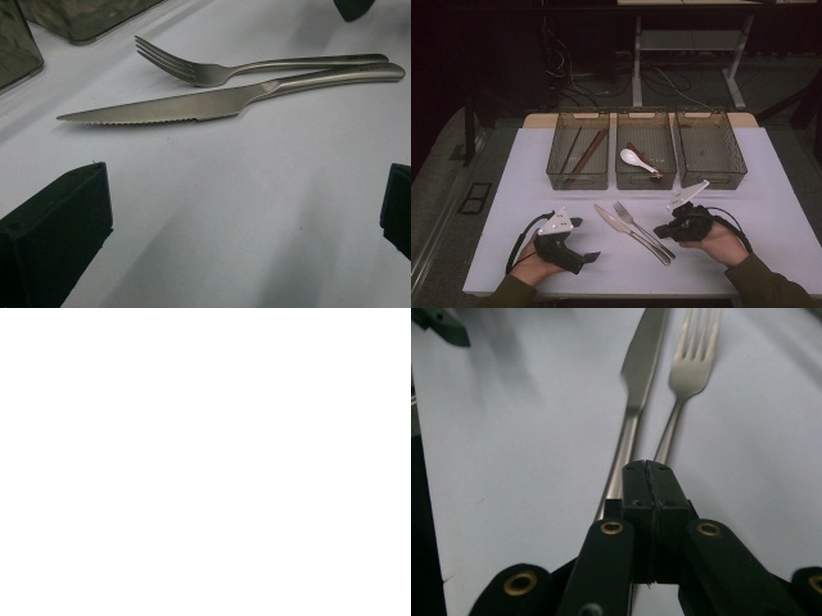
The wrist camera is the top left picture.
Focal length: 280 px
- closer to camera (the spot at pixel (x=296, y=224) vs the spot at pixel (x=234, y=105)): spot at pixel (x=296, y=224)
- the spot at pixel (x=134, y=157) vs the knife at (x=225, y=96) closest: spot at pixel (x=134, y=157)
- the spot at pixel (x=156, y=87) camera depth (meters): 0.179
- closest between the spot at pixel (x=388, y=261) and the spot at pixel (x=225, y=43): spot at pixel (x=388, y=261)
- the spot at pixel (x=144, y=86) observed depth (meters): 0.179
